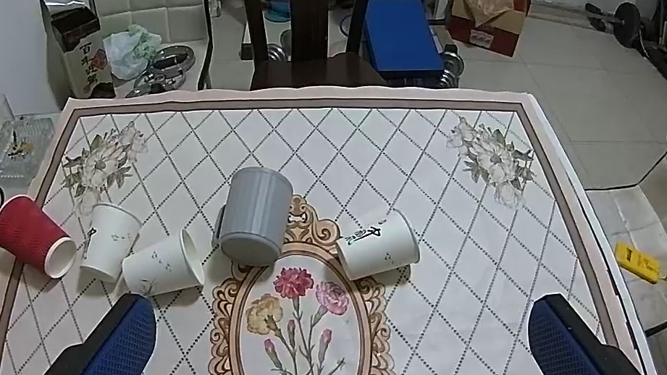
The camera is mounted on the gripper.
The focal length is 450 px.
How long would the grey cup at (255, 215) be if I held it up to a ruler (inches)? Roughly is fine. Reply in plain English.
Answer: 5 in.
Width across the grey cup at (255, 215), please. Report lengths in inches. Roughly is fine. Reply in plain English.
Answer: 3 in or so.
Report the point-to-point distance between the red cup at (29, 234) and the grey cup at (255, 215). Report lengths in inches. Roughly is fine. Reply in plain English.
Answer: Just about 12 in.
